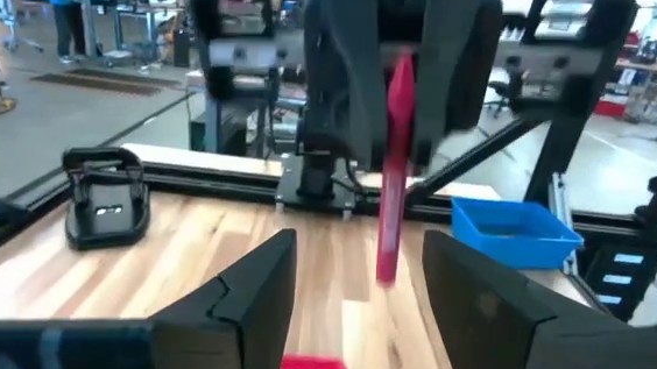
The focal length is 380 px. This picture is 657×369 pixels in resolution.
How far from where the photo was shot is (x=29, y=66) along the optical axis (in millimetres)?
4616

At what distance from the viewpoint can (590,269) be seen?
0.62 meters

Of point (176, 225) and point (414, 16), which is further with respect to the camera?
point (176, 225)

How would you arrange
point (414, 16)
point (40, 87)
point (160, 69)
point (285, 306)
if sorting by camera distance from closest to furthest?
point (285, 306), point (414, 16), point (40, 87), point (160, 69)

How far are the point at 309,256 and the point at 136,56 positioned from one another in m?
5.64

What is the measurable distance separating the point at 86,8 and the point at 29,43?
873 mm

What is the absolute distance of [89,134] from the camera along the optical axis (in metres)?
3.00

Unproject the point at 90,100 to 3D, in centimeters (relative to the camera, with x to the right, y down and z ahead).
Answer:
(-241.1, -84.9, 380.6)

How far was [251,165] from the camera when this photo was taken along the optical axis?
28.59 inches

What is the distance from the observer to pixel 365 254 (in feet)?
1.68

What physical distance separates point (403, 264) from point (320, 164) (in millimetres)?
197

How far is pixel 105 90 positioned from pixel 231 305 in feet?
16.32

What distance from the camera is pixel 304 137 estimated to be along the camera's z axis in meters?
0.57

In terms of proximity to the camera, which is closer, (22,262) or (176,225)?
(22,262)

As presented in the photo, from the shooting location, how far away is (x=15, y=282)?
397mm

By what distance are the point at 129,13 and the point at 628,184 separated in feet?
18.92

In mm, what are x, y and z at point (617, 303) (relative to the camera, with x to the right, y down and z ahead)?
(502, 206, 642)

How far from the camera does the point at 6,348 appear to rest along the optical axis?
0.109 ft

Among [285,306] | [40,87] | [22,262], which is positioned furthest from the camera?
[40,87]

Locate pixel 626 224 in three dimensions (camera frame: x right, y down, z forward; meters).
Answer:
(0.518, 0.069, 0.645)

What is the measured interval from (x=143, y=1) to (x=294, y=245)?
584.7cm

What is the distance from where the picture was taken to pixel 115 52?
16.350 ft

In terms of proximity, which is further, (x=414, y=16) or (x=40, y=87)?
(x=40, y=87)
